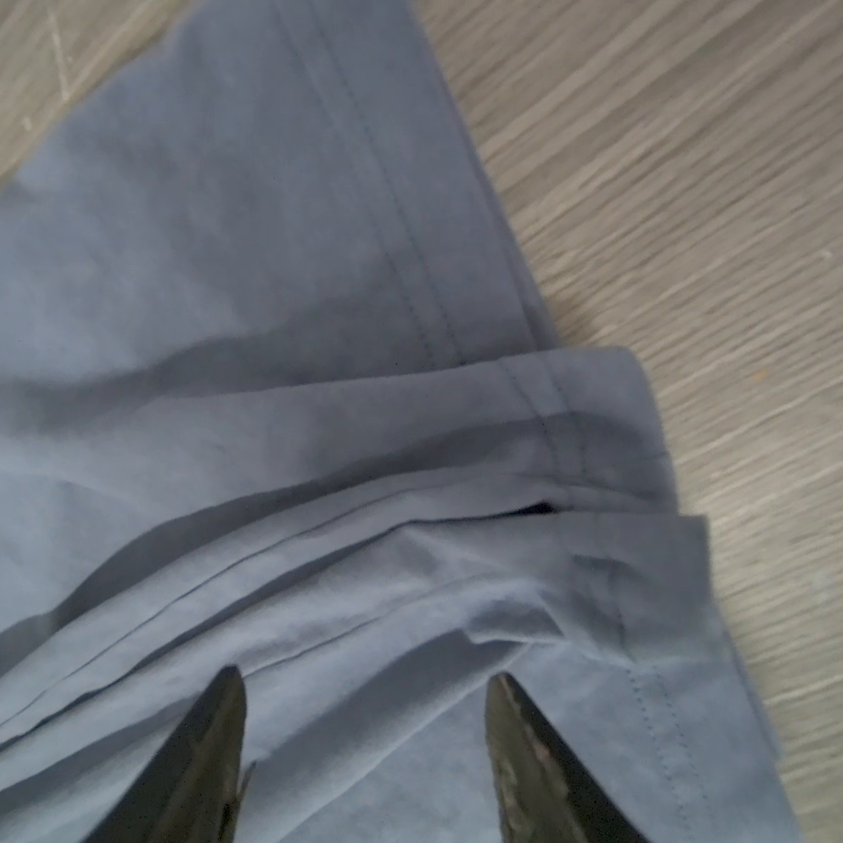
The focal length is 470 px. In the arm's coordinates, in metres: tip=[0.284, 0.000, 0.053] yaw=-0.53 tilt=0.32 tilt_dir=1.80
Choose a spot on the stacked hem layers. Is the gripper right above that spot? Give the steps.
Stacked hem layers: at (603, 408)
Spot straight below the gripper: (398, 584)
Offset right in the image ≈ 0.049 m
Offset up in the image ≈ 0.047 m
Image right, in the arm's axes = (cos(yaw), sin(yaw)) = (cos(-0.53), sin(-0.53)) = (0.863, -0.506)
Image up, in the arm's axes = (-sin(yaw), cos(yaw)) = (0.506, 0.863)
Move = offset right × image right + offset up × image up = 0.049 × (0.863, -0.506) + 0.047 × (0.506, 0.863) = (0.066, 0.016) m
New position = tip + move = (0.284, 0.000) + (0.066, 0.016) = (0.350, 0.016) m
Distance to move = √(0.066² + 0.016²) = 0.068 m
Lined up (within 0.02 m)? 0.068 ≥ 0.02, so no
